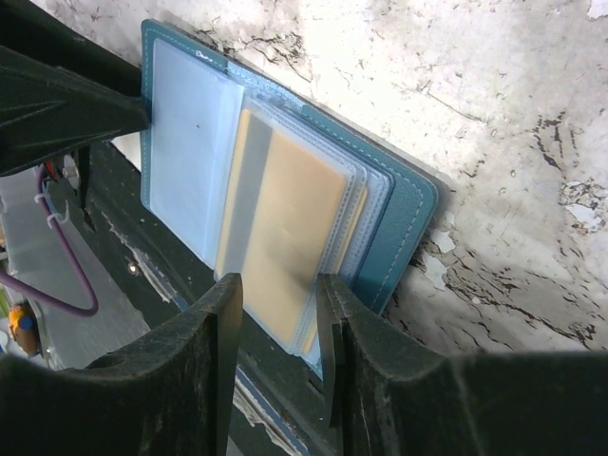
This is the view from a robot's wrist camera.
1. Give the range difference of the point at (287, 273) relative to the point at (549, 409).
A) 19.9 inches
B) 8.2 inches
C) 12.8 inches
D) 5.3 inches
D
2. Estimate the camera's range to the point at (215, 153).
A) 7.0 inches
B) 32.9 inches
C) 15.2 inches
A
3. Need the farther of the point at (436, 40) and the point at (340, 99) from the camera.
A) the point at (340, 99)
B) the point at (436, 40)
A
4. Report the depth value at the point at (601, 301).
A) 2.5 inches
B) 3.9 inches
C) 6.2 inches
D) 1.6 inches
B
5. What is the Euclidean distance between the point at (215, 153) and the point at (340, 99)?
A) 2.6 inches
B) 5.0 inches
A
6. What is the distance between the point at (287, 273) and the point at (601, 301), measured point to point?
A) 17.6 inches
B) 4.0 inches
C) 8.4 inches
B
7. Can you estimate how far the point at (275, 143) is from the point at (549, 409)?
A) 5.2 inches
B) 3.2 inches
A
